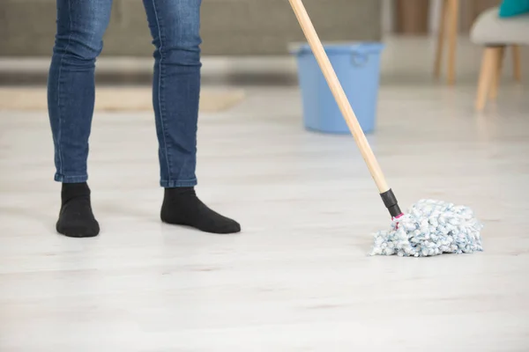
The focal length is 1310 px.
The distance from the camera to the blue bucket is 16.3 feet.
The distance from the camera to the mop head is 10.3 feet.
The distance from the camera to the black sock seen at [194, 212] is 11.2 feet.
The distance from the camera to the jean cuff seen at [177, 183] is 11.2 feet.
Physically, the black sock seen at [194, 212] is about 0.7 feet in length.
Taking its longest dimension, the mop head measures about 0.8 feet.
